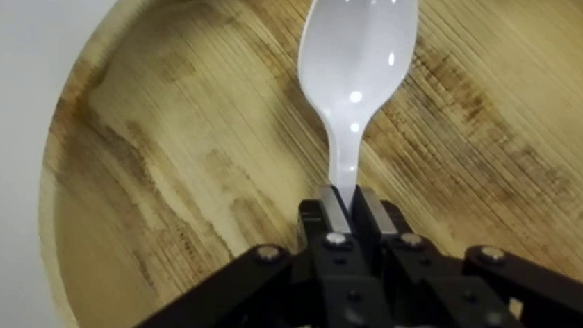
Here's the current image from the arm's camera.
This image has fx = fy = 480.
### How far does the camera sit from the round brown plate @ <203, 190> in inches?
7.4 in

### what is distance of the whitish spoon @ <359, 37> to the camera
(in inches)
6.4 in

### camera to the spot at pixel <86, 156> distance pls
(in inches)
6.7 in

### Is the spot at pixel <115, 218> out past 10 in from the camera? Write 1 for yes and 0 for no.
0

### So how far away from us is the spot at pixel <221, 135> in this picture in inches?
7.2 in

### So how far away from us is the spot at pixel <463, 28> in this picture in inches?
6.9 in

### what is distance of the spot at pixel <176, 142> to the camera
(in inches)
7.2 in

